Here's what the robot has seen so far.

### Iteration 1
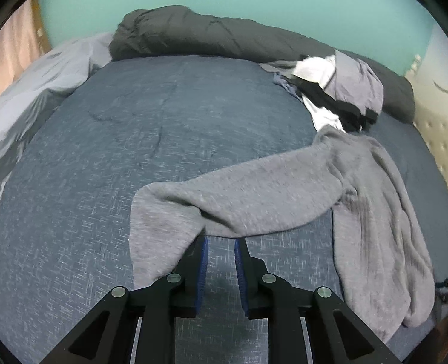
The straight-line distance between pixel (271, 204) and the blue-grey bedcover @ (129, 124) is 0.357 metres.
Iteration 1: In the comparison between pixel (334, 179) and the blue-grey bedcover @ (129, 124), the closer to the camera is pixel (334, 179).
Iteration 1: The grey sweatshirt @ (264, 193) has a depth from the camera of 0.301 metres.

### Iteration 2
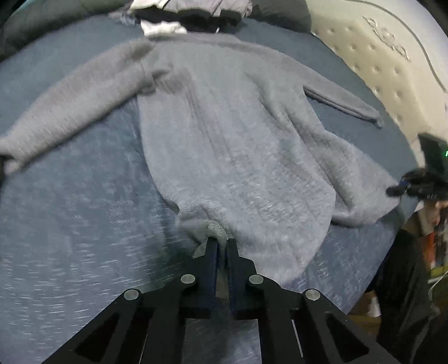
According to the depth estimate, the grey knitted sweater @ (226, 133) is 0.244 metres from the camera.
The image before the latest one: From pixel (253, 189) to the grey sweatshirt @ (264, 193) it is 0.021 metres.
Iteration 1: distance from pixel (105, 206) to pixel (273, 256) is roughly 0.282 metres
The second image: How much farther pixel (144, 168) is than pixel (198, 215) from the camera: 0.037 metres.
